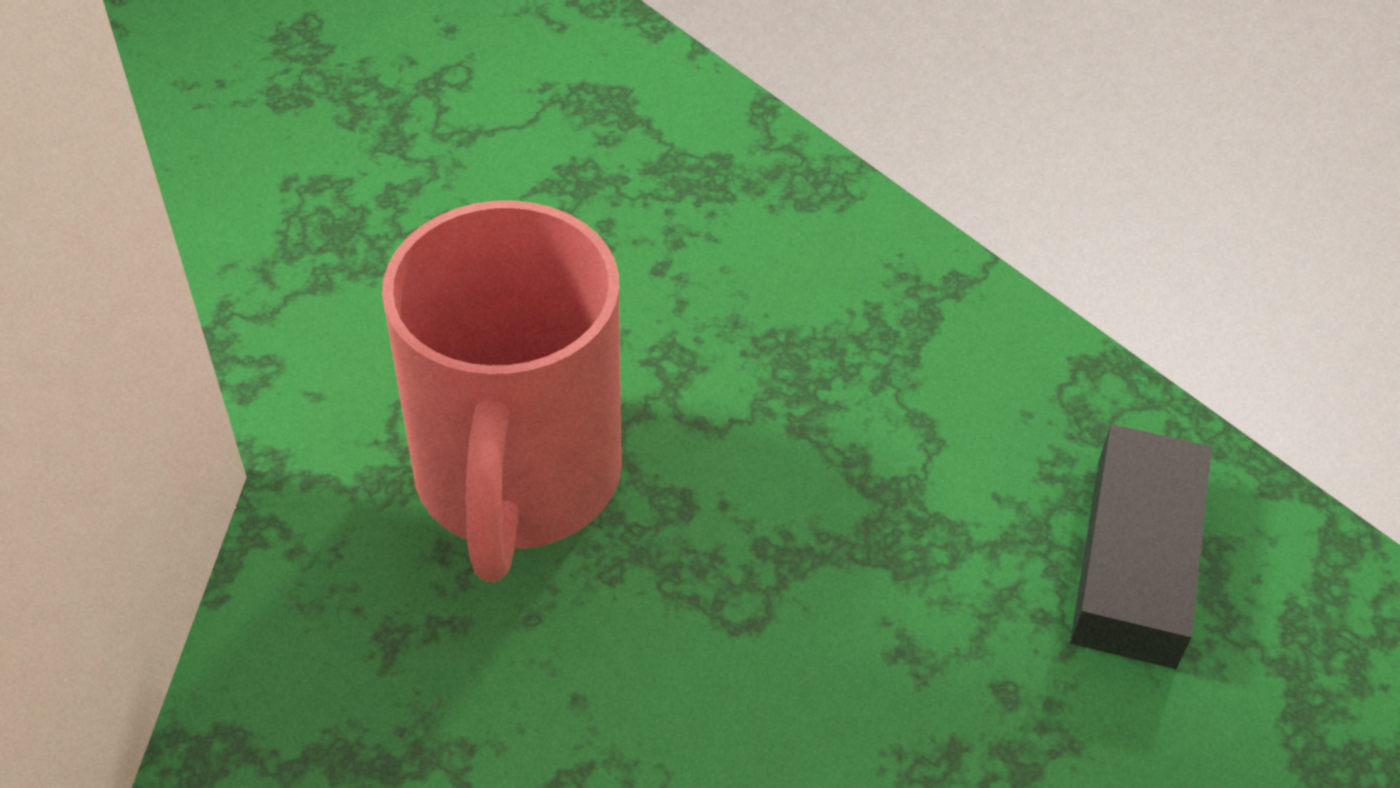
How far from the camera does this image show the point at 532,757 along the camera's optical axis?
0.50 m

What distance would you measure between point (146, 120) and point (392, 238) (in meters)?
0.12

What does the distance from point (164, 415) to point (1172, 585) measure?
0.30 meters

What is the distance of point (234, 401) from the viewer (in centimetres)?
58.4

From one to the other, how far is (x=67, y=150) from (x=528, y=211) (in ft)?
0.50

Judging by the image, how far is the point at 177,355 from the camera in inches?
19.29

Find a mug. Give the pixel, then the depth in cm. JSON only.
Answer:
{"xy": [535, 410], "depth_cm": 49.7}

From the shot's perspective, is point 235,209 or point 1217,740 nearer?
point 1217,740

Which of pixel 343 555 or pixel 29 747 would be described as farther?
pixel 343 555

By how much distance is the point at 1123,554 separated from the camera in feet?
1.74

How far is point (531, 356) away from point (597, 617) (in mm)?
96

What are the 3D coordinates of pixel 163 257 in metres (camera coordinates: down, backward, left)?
(-0.038, -0.471, 0.147)

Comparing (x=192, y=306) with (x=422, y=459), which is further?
(x=422, y=459)

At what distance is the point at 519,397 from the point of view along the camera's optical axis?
490 mm

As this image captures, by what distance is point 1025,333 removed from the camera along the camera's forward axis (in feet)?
2.01

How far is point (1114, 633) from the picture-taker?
522 mm

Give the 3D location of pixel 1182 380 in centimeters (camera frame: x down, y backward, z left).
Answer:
(-1.4, -181.0, -51.0)

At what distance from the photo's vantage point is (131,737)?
1.604 ft
